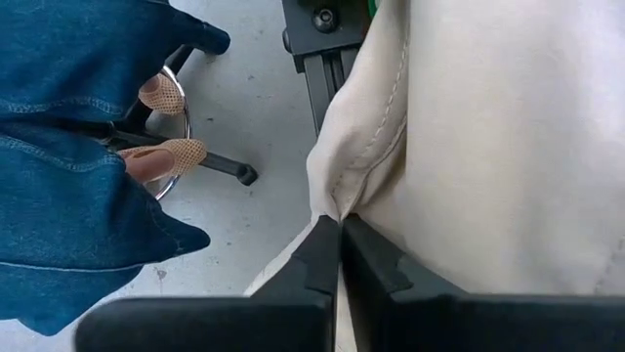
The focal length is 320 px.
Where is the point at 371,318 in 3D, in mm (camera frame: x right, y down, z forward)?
(14, 33, 74)

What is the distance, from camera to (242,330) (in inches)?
1.40

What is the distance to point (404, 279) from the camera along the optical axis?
63mm

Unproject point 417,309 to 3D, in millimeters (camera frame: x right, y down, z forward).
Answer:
(17, 22, 53)

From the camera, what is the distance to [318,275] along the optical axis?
0.209 ft

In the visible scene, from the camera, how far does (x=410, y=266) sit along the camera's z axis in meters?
0.07

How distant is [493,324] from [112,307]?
0.04 m

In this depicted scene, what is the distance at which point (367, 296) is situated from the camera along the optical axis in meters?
0.07

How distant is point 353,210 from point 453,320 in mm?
68

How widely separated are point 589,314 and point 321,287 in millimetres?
38

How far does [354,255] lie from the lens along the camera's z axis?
83 millimetres

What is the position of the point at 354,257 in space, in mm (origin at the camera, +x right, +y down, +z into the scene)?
(11, 21, 83)

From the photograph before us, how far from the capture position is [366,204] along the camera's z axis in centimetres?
10.9

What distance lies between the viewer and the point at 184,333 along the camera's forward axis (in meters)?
0.04

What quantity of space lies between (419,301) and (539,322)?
0.02m

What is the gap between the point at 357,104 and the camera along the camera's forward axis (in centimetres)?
9.9
